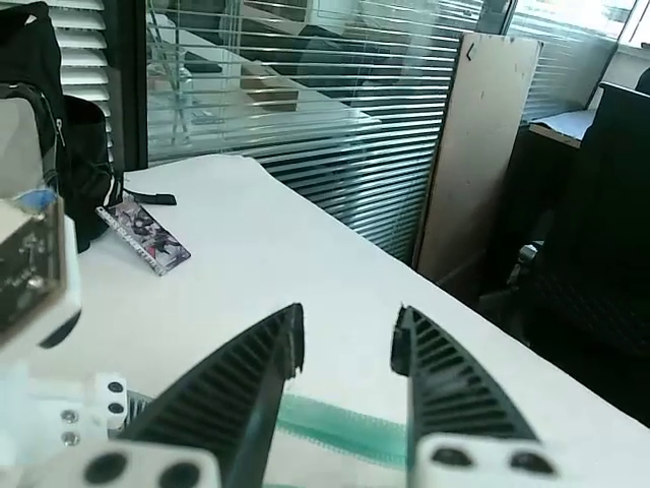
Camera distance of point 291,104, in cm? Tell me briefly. Point 291,104 sits 81.0 cm from the camera.
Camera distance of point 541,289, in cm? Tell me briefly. Point 541,289 is at a depth of 81.7 cm.
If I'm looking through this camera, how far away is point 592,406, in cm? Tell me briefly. From the viewpoint of this photo, point 592,406 is 45.1 cm away.
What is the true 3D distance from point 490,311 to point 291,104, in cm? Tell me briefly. Taking depth into account, point 490,311 and point 291,104 are 100.3 cm apart.
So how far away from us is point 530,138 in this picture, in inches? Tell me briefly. From the lens, point 530,138 is about 54.8 in away.
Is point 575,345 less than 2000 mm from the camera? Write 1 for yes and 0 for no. 1
